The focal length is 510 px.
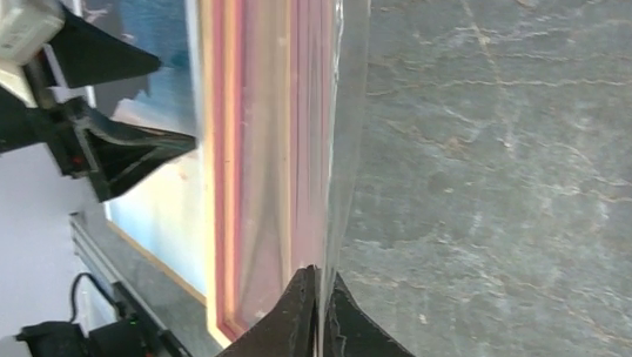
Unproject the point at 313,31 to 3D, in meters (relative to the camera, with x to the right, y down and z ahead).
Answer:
(-0.002, -0.084, 0.299)

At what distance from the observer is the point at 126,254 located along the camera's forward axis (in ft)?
2.144

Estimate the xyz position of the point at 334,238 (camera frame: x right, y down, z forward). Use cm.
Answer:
(1.1, 3.8, 31.7)

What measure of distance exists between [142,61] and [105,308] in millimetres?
496

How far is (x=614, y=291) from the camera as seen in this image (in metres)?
0.188

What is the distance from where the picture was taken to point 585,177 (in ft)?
0.626

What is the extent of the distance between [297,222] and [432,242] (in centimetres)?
11.8

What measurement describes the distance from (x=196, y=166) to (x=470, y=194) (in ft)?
0.877

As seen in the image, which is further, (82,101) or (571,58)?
(82,101)

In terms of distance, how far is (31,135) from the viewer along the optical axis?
33.8cm

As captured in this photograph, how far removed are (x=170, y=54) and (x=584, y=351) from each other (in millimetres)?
372

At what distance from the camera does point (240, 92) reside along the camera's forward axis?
1.202 ft

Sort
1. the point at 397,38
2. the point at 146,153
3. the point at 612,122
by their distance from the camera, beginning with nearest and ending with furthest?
the point at 612,122 < the point at 397,38 < the point at 146,153

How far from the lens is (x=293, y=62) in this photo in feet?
1.046

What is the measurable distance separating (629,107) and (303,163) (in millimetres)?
195

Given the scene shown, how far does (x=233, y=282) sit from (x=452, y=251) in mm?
228

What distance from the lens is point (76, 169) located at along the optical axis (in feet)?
1.210

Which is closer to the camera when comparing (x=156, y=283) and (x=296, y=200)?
(x=296, y=200)

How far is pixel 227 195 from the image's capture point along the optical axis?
396 mm

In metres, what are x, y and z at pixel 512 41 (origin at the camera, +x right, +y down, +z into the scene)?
(0.078, -0.054, 0.205)

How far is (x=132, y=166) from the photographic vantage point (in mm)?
376

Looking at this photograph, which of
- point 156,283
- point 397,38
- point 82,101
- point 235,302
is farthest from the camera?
point 156,283

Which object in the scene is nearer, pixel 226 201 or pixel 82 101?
pixel 82 101
